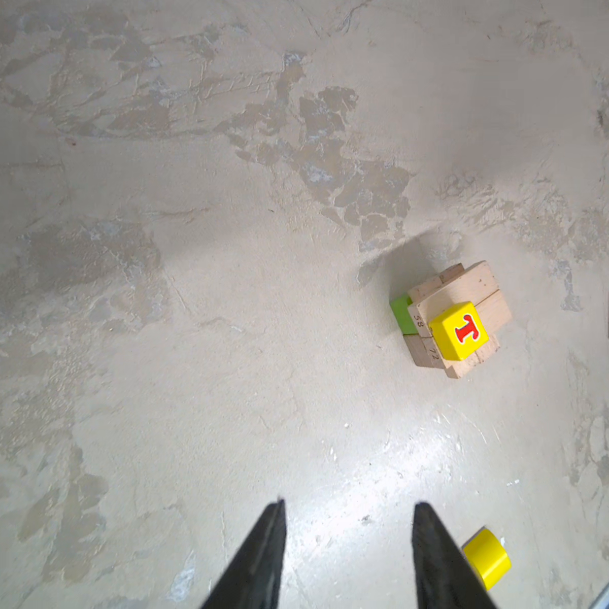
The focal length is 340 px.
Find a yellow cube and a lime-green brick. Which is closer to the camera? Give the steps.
Yellow cube: at (455, 326), depth ≈ 23.3 cm
Lime-green brick: at (398, 303), depth ≈ 29.4 cm
Depths: 23.3 < 29.4
Closer to the camera: yellow cube
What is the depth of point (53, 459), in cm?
21.3
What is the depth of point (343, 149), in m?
0.31
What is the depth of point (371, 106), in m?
0.33
